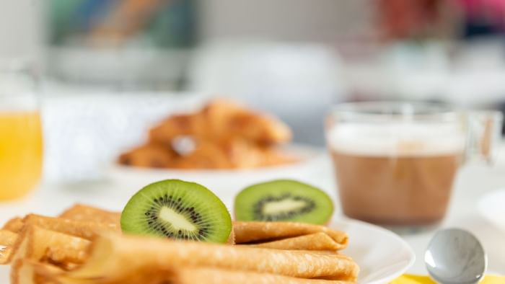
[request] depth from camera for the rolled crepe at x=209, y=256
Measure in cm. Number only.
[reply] 46.3
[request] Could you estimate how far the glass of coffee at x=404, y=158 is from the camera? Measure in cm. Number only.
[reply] 68.3
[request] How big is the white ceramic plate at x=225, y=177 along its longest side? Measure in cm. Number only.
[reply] 15.7
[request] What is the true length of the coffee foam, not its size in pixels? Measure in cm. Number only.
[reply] 8.7
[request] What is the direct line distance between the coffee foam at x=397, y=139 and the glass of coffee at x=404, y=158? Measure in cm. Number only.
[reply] 1.3
